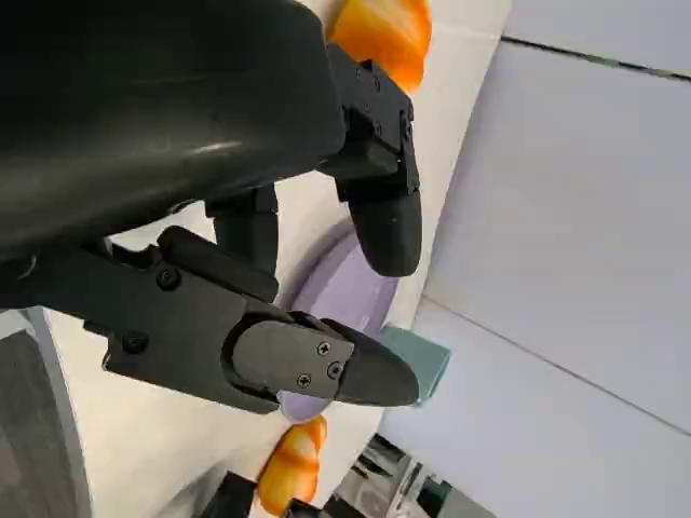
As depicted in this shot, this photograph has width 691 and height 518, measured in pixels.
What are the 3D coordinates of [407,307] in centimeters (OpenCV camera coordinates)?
(9.1, 7.5, 69.3)

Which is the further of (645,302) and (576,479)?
(576,479)

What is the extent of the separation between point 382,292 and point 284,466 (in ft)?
0.676

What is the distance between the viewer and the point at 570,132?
519 mm

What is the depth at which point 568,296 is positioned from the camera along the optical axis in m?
0.585

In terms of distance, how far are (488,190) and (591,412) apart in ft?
1.193

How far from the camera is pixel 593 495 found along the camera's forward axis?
2.196 feet

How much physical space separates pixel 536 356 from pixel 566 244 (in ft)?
0.614

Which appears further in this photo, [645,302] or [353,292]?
[645,302]

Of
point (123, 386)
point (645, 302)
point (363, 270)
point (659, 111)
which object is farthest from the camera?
point (645, 302)

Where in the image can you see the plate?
(336, 283)

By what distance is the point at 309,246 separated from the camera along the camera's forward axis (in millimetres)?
328

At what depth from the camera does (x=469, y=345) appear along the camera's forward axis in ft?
2.341

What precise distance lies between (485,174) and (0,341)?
1083mm

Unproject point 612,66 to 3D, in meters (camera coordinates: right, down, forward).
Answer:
(0.297, -0.222, 0.477)

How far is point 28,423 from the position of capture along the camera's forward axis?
1085 mm

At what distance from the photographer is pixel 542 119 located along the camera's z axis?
1.750ft

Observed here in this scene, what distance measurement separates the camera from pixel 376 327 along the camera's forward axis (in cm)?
48.6

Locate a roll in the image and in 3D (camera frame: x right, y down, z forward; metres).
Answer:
[380, 36], at (0.016, -0.124, 0.232)
